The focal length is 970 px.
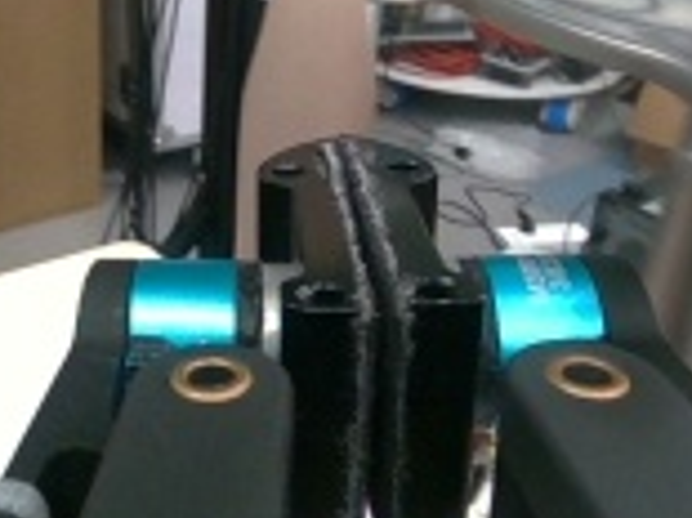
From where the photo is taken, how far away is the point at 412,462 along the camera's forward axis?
85 mm

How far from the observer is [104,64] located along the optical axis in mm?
2321

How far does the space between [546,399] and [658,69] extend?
0.142 feet

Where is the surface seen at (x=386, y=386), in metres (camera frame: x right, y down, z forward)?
(0.003, 0.011, 0.085)

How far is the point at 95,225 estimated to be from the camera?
90.77 inches

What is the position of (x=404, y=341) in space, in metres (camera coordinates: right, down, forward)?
(0.005, 0.007, 0.082)

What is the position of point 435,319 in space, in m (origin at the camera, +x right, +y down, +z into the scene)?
(0.007, 0.005, 0.082)

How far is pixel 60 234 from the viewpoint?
7.359 ft

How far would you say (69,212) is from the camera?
228.6 centimetres

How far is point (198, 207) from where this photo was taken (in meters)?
1.655

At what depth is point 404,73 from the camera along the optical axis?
3006mm

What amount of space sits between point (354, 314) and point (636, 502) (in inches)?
1.12

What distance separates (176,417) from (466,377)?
29mm

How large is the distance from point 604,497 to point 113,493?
0.096ft

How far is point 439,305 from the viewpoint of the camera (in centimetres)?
8.2

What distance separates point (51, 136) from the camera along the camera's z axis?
7.102 ft
